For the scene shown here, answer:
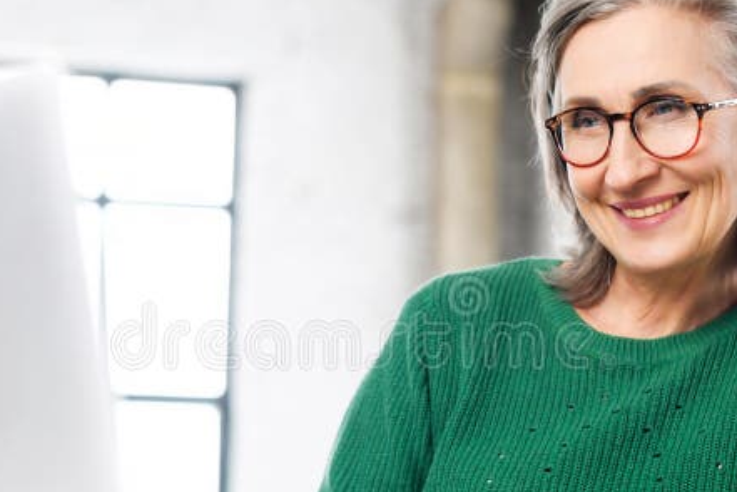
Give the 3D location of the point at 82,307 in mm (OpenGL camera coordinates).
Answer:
(-113, -24, -515)

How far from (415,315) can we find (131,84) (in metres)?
5.74

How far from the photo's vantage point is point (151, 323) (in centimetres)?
656

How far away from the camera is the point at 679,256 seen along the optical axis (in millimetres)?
1363

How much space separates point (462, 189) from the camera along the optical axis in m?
6.81

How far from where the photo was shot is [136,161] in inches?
268

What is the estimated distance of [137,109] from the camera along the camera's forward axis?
22.8 feet

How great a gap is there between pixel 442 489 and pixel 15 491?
0.86m

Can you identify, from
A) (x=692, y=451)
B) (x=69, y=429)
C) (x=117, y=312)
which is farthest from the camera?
(x=117, y=312)

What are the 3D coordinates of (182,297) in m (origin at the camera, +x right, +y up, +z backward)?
(-0.95, -0.26, -6.68)

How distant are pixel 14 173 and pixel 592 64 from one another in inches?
36.8

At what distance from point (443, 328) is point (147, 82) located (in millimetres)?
5770

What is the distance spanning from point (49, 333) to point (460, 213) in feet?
20.7

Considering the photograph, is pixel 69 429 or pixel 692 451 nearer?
pixel 69 429

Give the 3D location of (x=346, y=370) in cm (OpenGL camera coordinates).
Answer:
(-12, -66, -690)

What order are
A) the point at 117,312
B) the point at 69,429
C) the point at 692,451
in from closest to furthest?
the point at 69,429, the point at 692,451, the point at 117,312

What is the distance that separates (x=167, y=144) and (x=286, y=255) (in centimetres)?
86

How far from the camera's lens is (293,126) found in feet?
22.9

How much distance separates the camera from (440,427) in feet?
4.64

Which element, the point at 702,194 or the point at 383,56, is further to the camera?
the point at 383,56

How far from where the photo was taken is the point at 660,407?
4.37 ft

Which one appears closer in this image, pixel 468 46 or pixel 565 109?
pixel 565 109

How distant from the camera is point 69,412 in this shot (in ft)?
1.67
